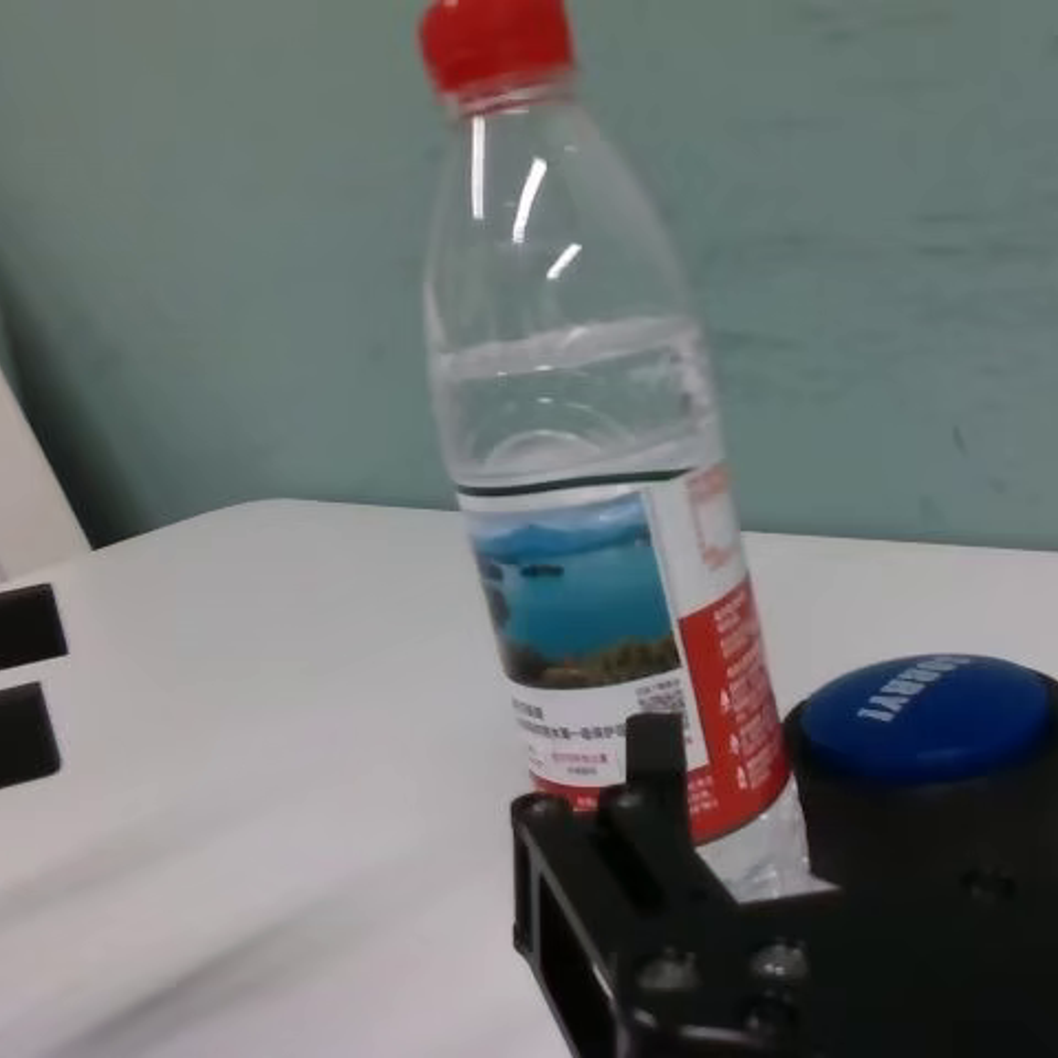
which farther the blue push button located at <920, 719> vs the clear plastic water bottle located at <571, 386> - the blue push button
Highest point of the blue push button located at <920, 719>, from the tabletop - 4.1 cm
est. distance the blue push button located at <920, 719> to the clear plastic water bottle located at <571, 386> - 13.3 cm
